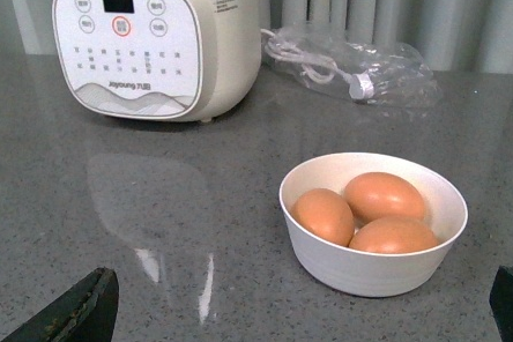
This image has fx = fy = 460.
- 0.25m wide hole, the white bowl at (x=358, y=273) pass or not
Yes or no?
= yes
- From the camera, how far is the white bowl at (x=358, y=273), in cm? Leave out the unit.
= 26.2
